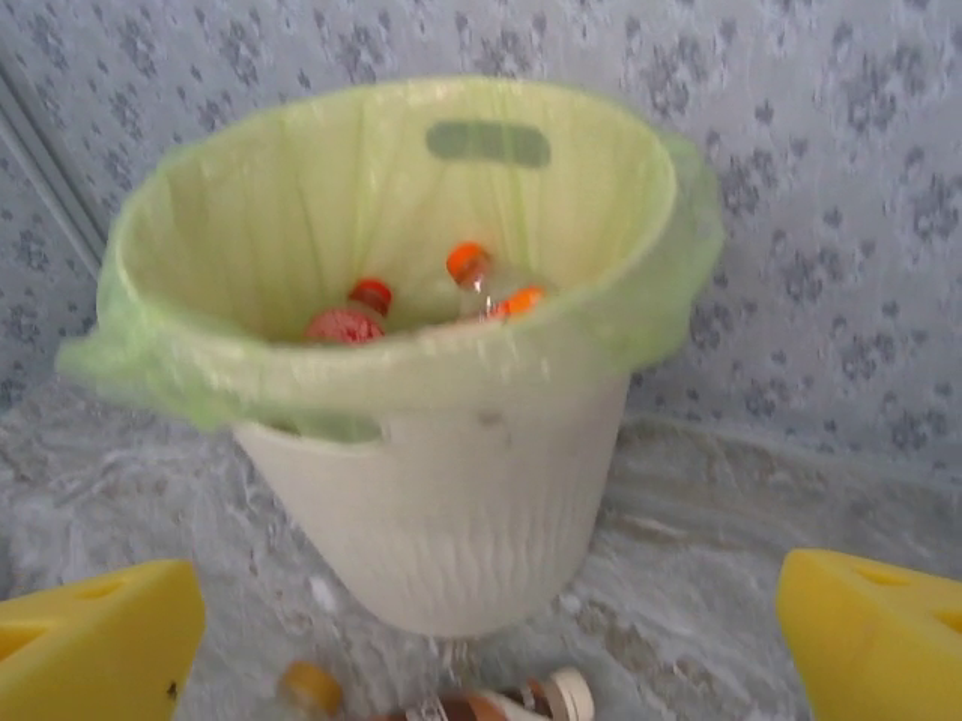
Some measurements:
### A curtain is raised over the photo from its bottom edge. Which of the orange-capped bottle at [352, 323] or the brown bottle at [562, 697] gets covered first?
the brown bottle

### If I slice the image with a vertical cut through the gripper, which piece, right or left, would contain the orange-capped bottle at [352, 323]?
left

### If rows were numbered upward starting from the bottom edge, which of the orange-capped bottle at [352, 323] or the brown bottle at [562, 697] would be in a lower-numbered row?
the brown bottle

### A sideways reach starts at the brown bottle at [562, 697] and ends at the orange-capped bottle at [352, 323]. Which image direction is that, right or left?
left

